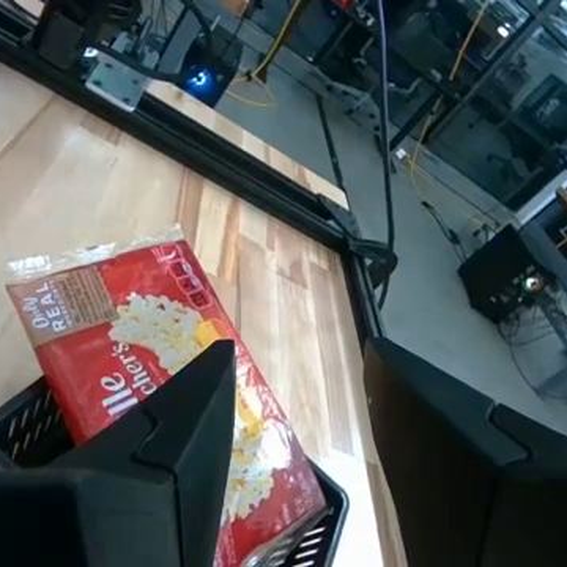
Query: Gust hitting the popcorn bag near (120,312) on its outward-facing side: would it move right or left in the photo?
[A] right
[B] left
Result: A
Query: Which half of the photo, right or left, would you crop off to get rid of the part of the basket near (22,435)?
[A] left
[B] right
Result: A
